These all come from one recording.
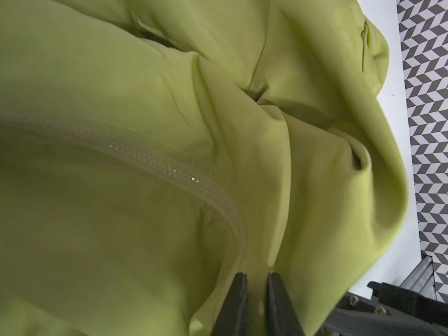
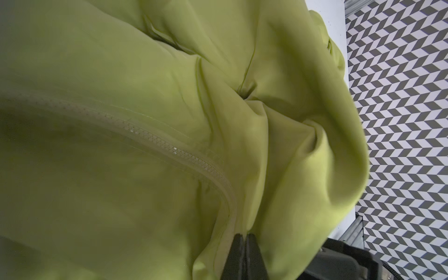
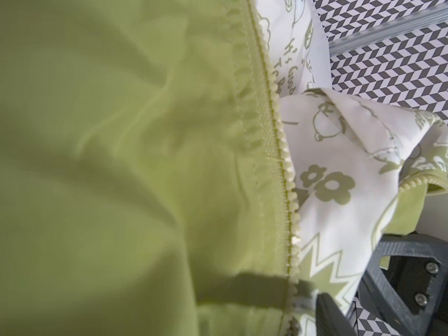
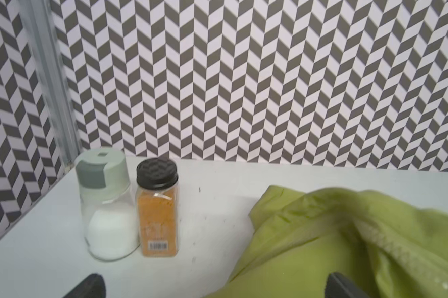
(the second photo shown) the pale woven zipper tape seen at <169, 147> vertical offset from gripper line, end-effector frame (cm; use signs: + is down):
-3.5
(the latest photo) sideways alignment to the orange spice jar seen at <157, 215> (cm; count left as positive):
5.3
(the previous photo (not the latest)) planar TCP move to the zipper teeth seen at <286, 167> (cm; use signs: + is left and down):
-1.2, -4.3
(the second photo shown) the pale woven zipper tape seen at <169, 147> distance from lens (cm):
12.3
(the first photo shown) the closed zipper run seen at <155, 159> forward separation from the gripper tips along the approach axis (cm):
5.3
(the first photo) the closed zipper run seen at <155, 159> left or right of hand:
left
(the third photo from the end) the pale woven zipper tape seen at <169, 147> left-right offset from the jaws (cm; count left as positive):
5.3
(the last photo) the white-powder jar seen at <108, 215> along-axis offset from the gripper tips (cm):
13.0
